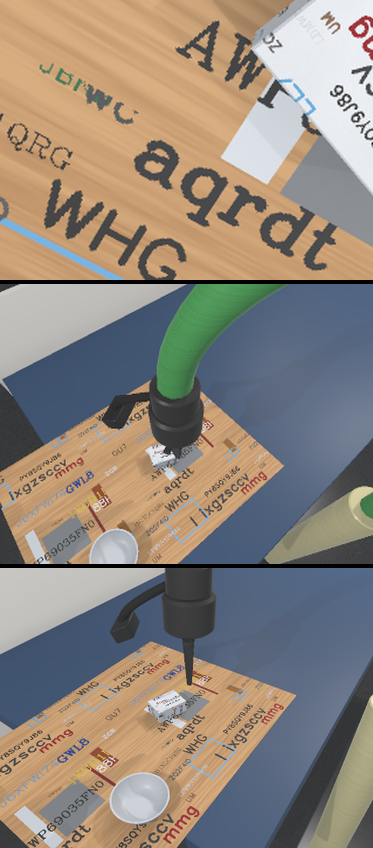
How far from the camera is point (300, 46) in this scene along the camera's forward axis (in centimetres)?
16.3

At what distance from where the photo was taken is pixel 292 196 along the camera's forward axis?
0.209 metres

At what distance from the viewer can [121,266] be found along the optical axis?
0.229 metres

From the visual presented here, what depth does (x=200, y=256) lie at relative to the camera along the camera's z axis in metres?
0.223

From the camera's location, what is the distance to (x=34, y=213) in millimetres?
227

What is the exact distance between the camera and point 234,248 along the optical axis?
0.219 metres
